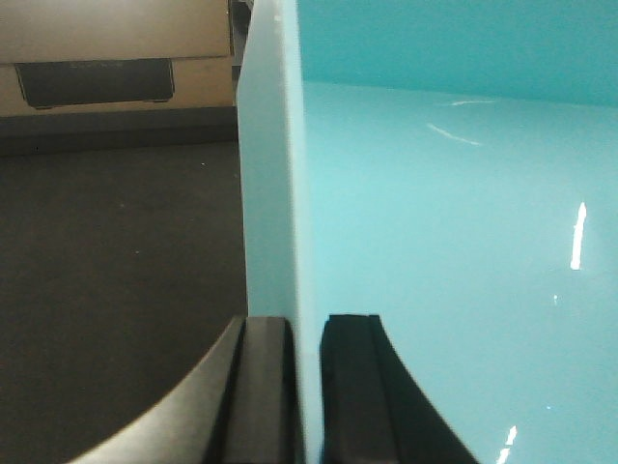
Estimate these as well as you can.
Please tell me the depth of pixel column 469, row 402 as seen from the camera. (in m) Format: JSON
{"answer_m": 0.207}
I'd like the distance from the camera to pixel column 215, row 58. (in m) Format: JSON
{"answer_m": 0.842}
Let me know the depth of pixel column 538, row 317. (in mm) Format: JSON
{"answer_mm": 226}
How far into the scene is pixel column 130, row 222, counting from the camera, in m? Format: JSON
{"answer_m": 0.728}
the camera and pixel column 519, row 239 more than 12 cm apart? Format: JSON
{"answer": true}
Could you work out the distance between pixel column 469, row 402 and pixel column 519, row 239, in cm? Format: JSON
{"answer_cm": 8.2}
